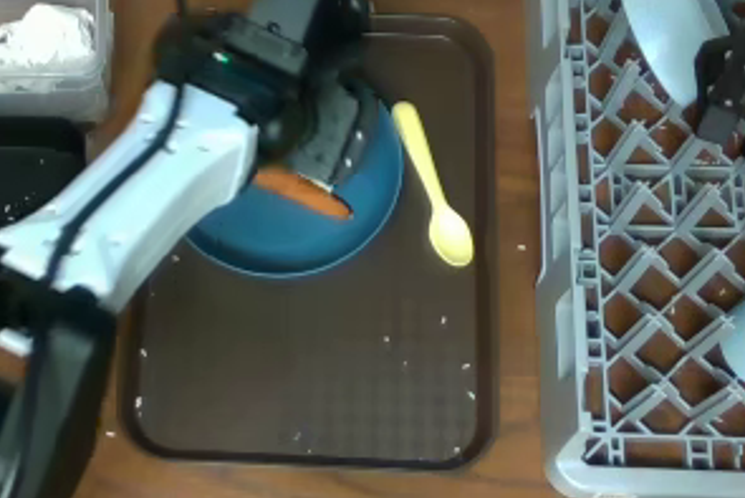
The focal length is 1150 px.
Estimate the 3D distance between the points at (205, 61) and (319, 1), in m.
0.090
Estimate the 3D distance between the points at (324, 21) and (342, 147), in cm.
12.6
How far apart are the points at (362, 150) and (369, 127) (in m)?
0.018
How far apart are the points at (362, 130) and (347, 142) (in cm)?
2.8
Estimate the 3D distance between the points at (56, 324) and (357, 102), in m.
0.390
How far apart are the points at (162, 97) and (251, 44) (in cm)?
10.5
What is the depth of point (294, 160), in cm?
82.8
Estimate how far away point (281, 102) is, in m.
0.649
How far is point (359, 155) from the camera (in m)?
0.837
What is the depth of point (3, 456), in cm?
50.6
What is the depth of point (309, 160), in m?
0.825
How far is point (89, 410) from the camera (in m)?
0.516
